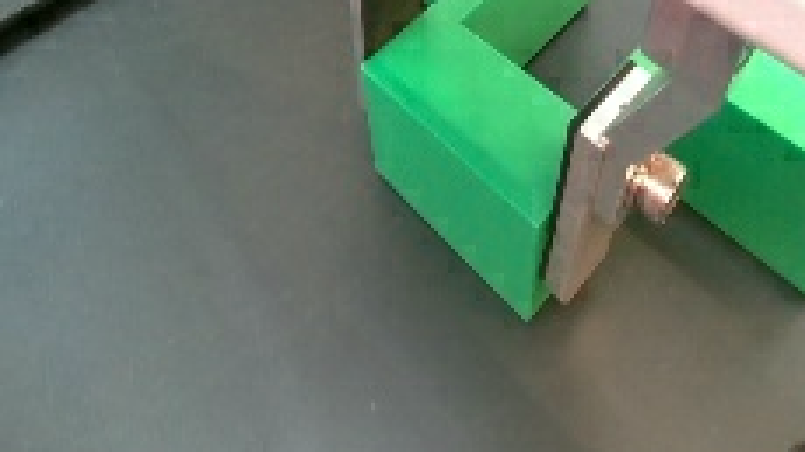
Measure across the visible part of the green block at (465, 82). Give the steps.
Physical size ≈ 5.4 cm
Edge pixels: (365, 67), (555, 97)
Size in pixels = √((555 − 365)² + (97 − 67)²) = 192 px
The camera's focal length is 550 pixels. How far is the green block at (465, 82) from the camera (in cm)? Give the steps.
Distance = focal length × physical size ÷ size in pixels = 550 × 5.4 ÷ 192 = 15.5 cm
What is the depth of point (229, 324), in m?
0.15
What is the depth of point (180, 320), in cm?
14.9
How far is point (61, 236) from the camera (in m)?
0.17
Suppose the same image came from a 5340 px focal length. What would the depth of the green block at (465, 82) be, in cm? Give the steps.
Distance = focal length × physical size ÷ size in pixels = 5340 × 5.4 ÷ 192 = 150.2 cm
